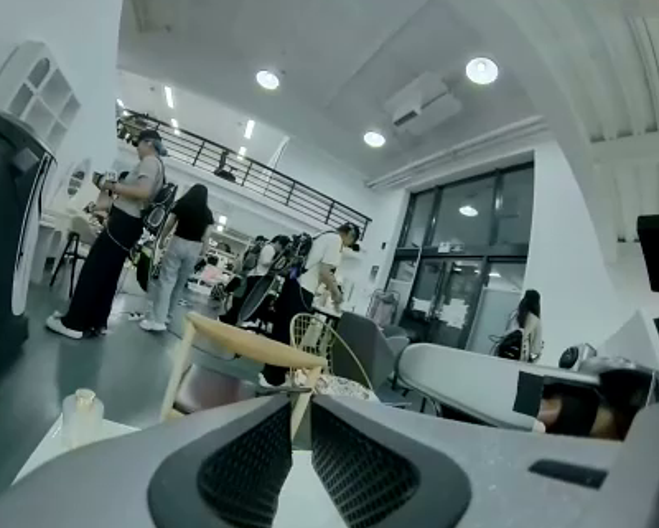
**Question:** Is pixel (285,47) farther from the camera than pixel (327,261), or is it the other way around?
[A] pixel (327,261)
[B] pixel (285,47)
**Answer:** [B]

**Question:** distance pixel (376,116) and pixel (320,208)
[A] 3 feet
[B] 9 feet
[C] 5 feet
[D] 2 feet
**Answer:** [B]

**Question:** Estimate the distance between the camera and pixel (376,116).
[A] 28 feet
[B] 19 feet
[C] 64 feet
[D] 43 feet
**Answer:** [B]

**Question:** Find the distance between pixel (389,304) and the camera.
[A] 5 feet
[B] 10 feet
[C] 35 feet
[D] 18 feet
**Answer:** [D]

**Question:** What distance separates pixel (351,179) from the camera?
[A] 24 feet
[B] 38 feet
**Answer:** [A]

